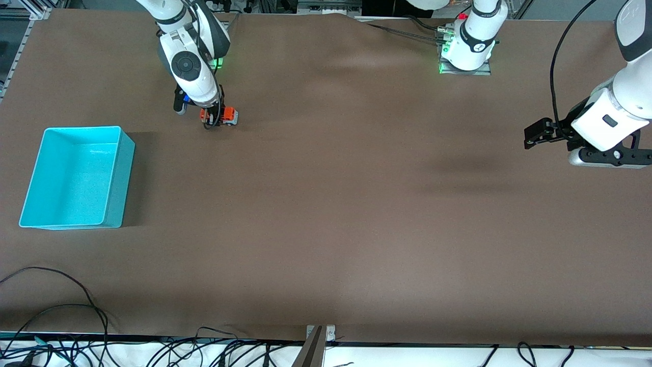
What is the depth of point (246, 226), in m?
1.05
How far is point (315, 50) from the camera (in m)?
1.26
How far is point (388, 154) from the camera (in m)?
1.13
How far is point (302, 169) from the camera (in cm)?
112.1
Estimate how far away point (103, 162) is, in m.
1.12
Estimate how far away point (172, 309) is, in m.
0.98
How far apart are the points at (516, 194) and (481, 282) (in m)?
0.32
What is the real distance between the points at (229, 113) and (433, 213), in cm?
75.9
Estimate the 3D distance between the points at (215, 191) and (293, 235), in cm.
29.7
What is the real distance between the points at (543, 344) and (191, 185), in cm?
117.4
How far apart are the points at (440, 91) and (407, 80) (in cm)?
12.4
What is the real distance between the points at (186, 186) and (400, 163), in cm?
72.1
